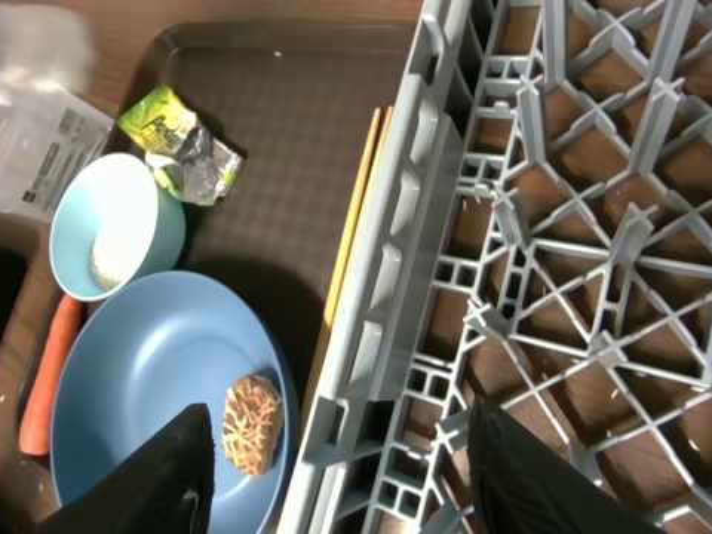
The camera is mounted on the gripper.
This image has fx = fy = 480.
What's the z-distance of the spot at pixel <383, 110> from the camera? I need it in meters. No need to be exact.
Approximately 0.34 m.
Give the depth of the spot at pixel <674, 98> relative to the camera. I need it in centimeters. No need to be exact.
Roughly 19 cm.
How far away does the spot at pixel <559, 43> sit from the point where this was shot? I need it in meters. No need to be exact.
Estimated at 0.26 m.
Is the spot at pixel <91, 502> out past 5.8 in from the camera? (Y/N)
N
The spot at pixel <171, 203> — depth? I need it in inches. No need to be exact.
I'd say 14 in.
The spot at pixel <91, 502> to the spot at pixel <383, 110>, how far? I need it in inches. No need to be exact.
Estimated: 12 in.
